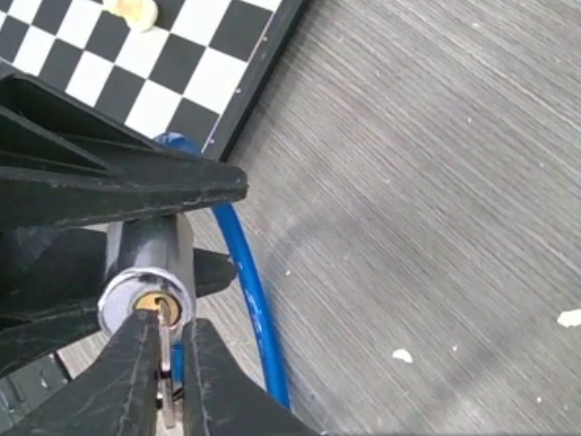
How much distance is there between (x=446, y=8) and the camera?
0.407 m

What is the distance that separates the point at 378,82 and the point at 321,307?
136 mm

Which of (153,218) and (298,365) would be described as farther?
(298,365)

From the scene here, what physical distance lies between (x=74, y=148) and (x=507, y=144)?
0.259 m

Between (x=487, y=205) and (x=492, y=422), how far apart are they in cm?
11.0

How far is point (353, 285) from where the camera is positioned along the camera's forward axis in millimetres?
395

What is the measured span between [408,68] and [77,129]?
0.828 ft

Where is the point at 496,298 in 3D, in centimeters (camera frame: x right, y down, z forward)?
(10.2, 4.1, 36.2)

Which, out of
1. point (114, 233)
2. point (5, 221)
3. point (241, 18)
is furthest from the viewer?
point (241, 18)

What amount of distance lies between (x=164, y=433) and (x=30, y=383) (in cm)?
12.6

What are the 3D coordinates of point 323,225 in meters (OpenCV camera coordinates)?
(0.018, 0.005, 0.411)

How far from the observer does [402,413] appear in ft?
1.212

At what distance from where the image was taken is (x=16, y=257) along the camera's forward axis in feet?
0.649

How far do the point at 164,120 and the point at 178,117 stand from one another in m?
0.011

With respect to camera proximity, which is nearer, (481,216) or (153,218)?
(153,218)

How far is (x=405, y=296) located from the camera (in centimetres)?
38.2

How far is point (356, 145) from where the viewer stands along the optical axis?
1.353ft

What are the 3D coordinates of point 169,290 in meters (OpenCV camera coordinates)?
(-0.029, 0.017, 0.161)

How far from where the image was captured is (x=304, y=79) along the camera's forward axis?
17.18 inches

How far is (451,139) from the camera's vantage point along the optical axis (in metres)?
0.389

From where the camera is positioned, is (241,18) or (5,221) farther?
(241,18)

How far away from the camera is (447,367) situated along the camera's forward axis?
0.365 meters

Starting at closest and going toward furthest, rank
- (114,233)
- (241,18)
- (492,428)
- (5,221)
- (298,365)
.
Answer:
(5,221), (114,233), (492,428), (298,365), (241,18)
